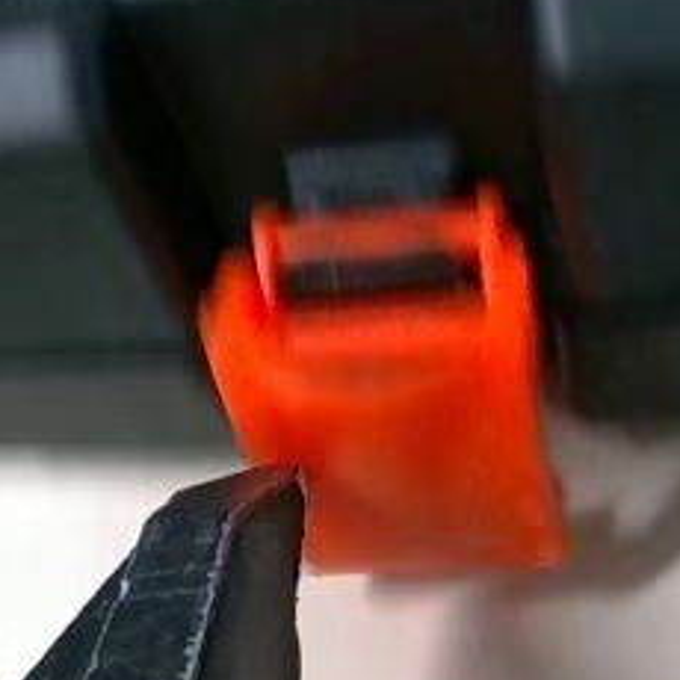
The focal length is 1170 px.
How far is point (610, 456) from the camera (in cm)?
14.1
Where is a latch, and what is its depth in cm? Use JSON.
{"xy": [397, 406], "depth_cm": 10.6}
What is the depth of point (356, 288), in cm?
10.2
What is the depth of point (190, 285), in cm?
10.6
